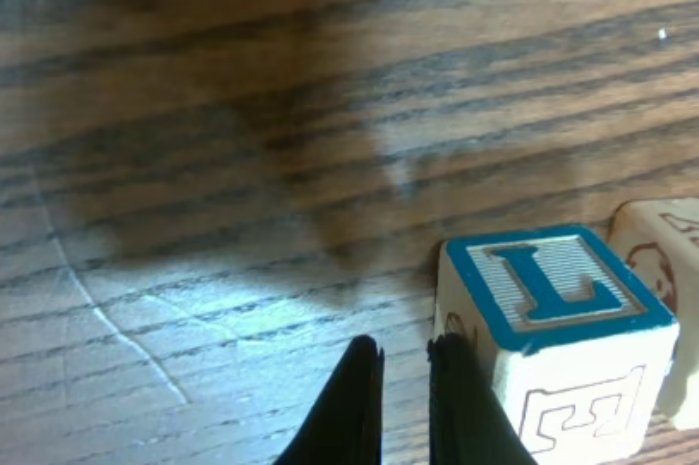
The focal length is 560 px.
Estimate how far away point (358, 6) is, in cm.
8.2
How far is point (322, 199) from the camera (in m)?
0.095
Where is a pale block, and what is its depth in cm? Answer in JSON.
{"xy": [562, 320], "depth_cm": 8.6}
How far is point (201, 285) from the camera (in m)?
0.097
